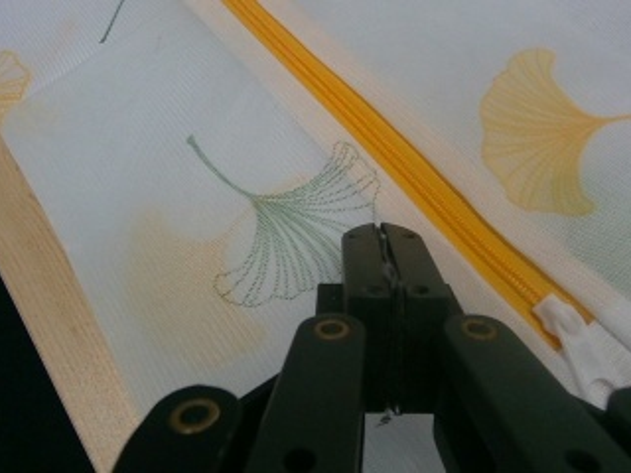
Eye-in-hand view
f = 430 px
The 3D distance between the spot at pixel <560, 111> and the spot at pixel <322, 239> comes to 7.5 centimeters.
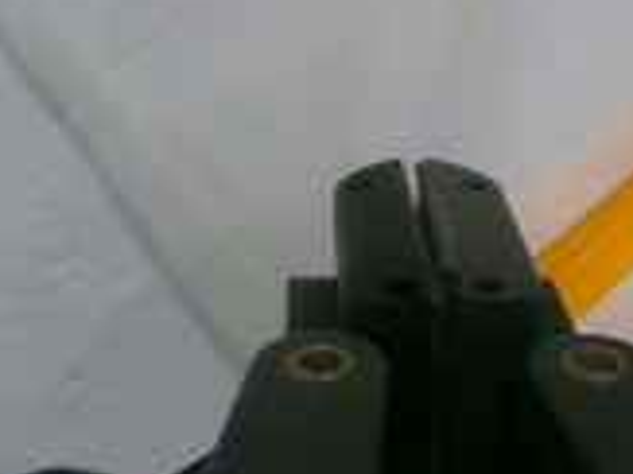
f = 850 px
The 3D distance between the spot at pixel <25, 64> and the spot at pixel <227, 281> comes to 5.2 centimeters.
